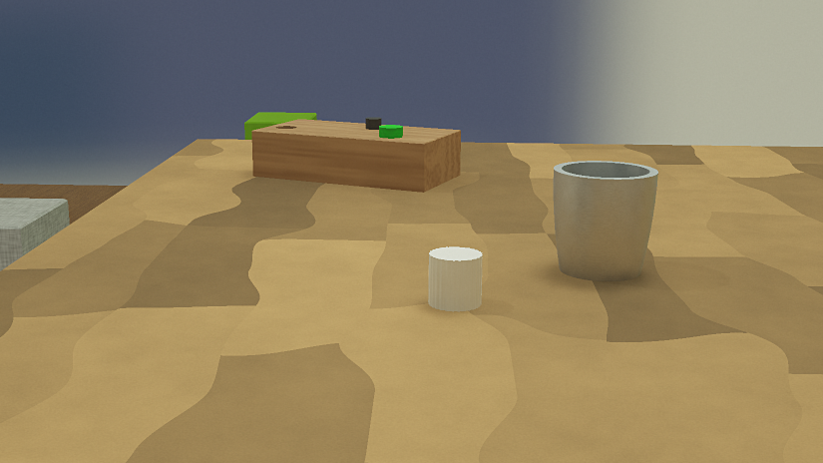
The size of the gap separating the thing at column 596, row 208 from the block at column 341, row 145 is 176 millimetres.
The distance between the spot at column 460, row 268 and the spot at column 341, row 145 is 280 millimetres.
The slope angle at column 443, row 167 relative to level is 90°.
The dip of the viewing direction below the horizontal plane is 14°.
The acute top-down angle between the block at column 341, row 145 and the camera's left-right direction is 23°.
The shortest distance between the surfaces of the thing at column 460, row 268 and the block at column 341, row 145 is 226 millimetres.
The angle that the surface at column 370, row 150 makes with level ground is 90°.
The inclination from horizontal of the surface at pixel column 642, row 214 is 85°.
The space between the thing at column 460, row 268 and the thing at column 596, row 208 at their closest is 56 millimetres.
